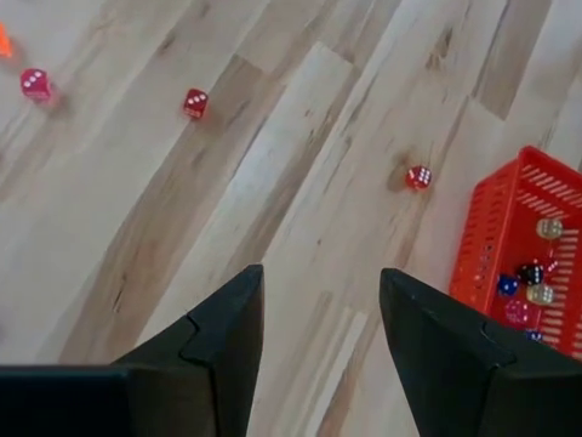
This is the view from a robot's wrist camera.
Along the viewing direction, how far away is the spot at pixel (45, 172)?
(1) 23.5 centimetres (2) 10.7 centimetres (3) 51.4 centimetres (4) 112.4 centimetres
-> 1
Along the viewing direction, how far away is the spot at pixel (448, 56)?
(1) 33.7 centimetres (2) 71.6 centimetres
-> 1
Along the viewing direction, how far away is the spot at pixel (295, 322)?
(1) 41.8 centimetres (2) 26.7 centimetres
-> 2
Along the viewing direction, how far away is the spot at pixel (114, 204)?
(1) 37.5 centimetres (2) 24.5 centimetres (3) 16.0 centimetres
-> 2
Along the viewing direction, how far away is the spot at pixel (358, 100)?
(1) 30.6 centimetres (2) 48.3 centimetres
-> 1
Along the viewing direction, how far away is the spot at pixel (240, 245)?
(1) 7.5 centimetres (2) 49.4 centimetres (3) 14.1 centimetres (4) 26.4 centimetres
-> 4
